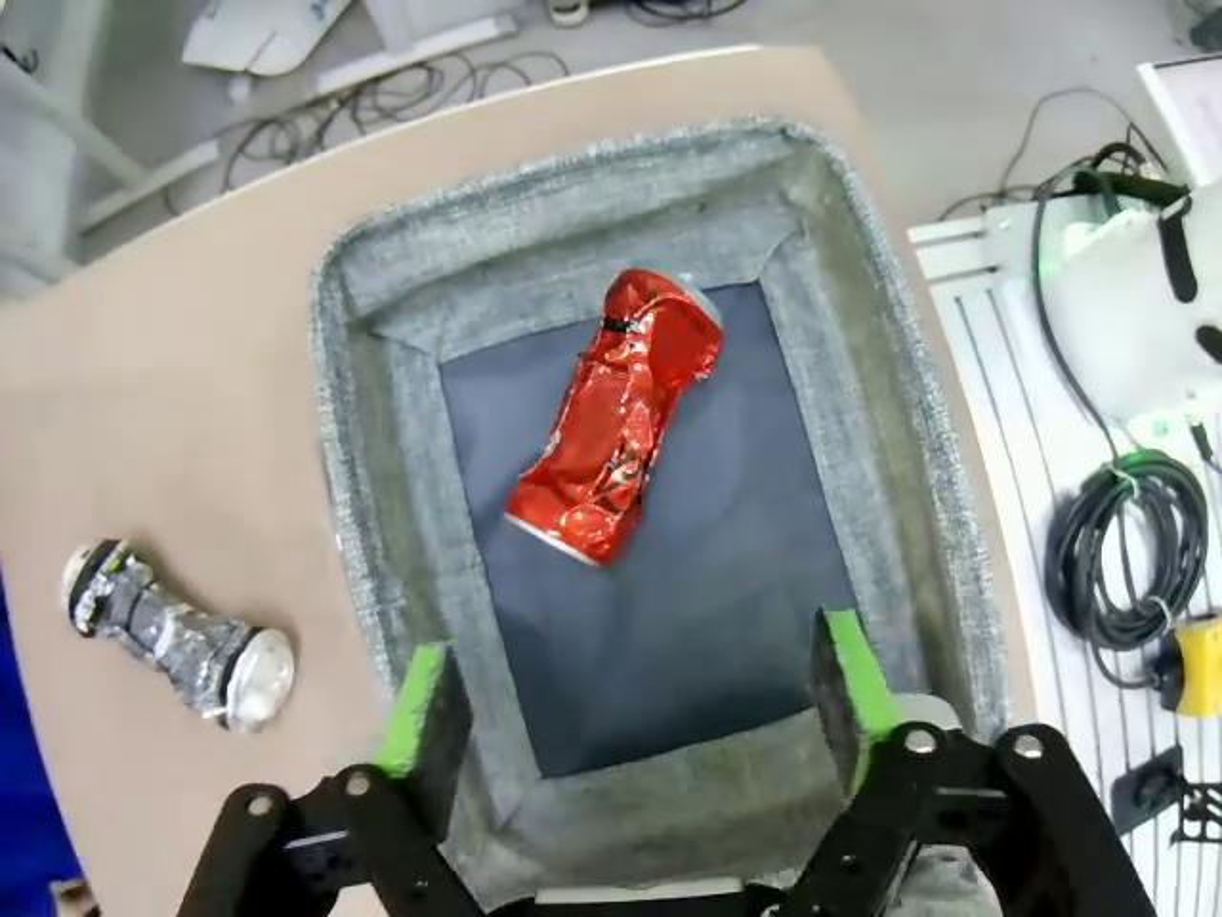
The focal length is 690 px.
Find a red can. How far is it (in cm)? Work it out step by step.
Location: (617, 415)
Edges: (554, 546), (682, 287)
Size in the image = sqrt((682 - 554)^2 + (546 - 287)^2) = 289 px
Actual size ≈ 11.5 cm
Distance = focal length * actual size / size in the image = 690 * 11.5 / 289 = 27.5 cm
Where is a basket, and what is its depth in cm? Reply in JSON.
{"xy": [356, 438], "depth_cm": 25.7}
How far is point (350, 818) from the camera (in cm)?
9.1
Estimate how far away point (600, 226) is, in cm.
28.5
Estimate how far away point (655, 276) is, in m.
0.275
